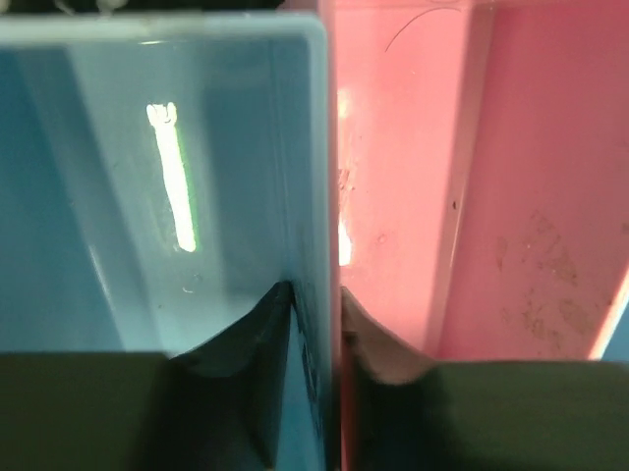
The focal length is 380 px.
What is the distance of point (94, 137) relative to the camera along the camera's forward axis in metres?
0.136

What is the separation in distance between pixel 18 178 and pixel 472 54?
0.520 ft

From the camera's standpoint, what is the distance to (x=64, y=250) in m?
0.148

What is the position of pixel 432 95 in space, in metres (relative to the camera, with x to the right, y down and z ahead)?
(0.041, -0.050, 0.133)

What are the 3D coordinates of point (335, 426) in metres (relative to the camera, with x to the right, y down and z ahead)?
(0.005, 0.048, 0.098)

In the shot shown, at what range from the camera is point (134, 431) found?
0.097 feet

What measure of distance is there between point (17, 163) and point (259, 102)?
0.083 metres

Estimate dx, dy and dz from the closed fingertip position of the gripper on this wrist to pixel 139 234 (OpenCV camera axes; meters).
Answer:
(-0.070, -0.021, 0.007)

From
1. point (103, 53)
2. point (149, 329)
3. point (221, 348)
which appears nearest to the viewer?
point (221, 348)

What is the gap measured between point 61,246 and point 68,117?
49 mm

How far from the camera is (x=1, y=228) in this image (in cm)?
12.4

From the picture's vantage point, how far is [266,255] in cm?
16.2

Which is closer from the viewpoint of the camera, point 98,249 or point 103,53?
point 103,53

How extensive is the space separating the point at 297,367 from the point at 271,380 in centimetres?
4.3

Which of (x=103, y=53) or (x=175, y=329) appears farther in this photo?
(x=175, y=329)

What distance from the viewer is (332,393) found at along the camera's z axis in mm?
93

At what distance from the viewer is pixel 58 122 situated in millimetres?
132

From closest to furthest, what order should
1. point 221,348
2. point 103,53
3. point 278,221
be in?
1. point 221,348
2. point 103,53
3. point 278,221

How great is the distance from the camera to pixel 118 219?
15.3 cm

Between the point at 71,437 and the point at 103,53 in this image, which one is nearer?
the point at 71,437

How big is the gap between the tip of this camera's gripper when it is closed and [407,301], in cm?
5.2

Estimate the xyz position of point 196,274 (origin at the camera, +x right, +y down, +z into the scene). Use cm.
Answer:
(-5.2, 1.5, 16.7)

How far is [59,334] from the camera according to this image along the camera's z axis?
14.9cm

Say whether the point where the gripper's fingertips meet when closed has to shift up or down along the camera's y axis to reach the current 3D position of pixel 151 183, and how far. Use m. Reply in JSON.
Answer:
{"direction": "up", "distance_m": 0.040}

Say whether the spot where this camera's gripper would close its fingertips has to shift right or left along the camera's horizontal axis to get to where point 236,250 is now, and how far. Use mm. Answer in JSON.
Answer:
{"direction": "left", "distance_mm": 32}

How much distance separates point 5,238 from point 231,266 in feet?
0.257

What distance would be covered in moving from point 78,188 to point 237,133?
0.066 m
